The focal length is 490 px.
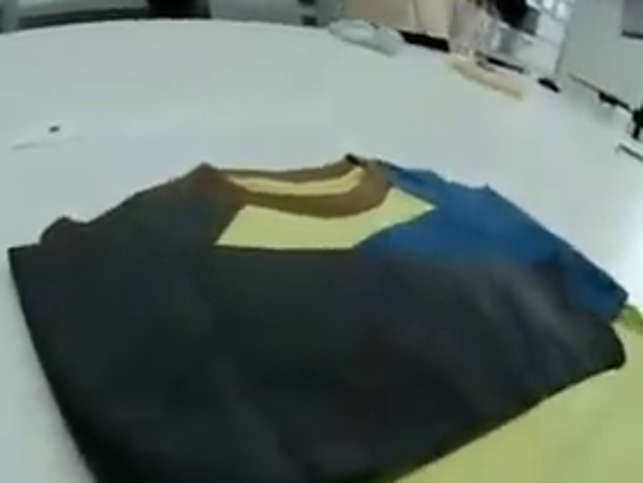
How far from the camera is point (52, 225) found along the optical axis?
0.200m

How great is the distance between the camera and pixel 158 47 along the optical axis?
62.6 cm

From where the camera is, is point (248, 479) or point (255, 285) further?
point (255, 285)

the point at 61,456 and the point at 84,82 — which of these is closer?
the point at 61,456

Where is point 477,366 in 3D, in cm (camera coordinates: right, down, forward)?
(6.8, 4.8, 19.8)

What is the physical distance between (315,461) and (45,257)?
0.137 m

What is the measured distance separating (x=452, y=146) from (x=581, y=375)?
305 mm

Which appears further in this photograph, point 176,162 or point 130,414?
point 176,162

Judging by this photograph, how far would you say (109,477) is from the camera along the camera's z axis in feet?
0.366

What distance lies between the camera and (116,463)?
11.3cm

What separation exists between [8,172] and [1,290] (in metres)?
0.121

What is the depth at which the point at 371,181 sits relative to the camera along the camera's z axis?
12.92 inches

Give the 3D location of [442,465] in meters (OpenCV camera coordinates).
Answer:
(0.046, 0.073, 0.154)

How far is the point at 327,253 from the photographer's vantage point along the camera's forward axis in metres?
0.239

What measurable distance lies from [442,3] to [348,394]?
1.542m

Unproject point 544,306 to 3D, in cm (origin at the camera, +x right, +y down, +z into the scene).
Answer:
(12.8, 2.8, 25.8)

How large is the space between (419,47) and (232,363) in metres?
1.329

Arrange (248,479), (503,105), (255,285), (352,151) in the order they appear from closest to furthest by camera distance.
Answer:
(248,479) < (255,285) < (352,151) < (503,105)

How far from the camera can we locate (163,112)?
38.2 cm

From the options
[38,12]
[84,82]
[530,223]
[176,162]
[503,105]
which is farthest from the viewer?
[38,12]

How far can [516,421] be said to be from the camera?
7.16 inches

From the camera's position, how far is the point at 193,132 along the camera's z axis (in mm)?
351

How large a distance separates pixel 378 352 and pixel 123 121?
10.82 inches
